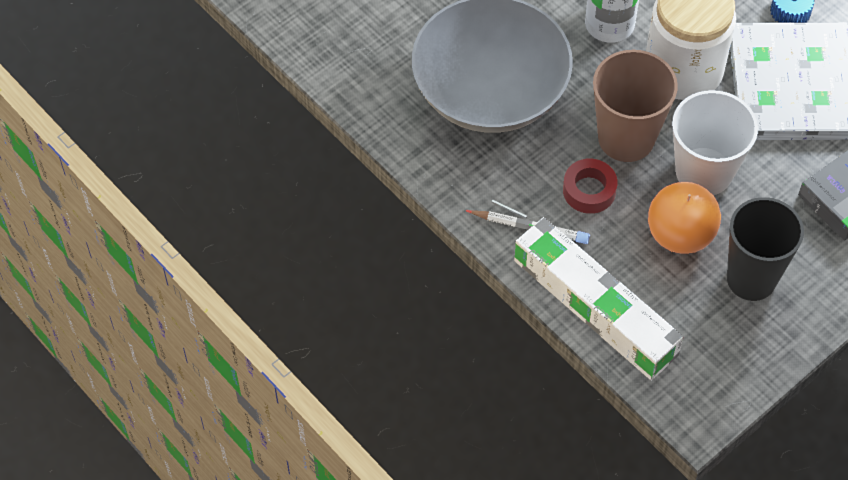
Input: What is the direct line distance between the bowl at (492, 63) and the cup at (712, 137)? Measure in meters. Number only.
Output: 0.25
Input: Let me know the depth of the bowl at (492, 63). Measure in meters. Number only.
Output: 2.00
Input: Find which of pixel (689, 18) and pixel (598, 435) lies farther from the camera.
Output: pixel (598, 435)
Input: Report the point-to-point distance between pixel (845, 201) and pixel (598, 435). Measure in meters. Number only.
Output: 0.66
Input: How far does the camera sit from the cup at (712, 137)? Measure in meters. Number only.
Output: 1.93
Input: What distance separates pixel (309, 387) from the camera? Measure in meters. Number only.
Output: 2.48
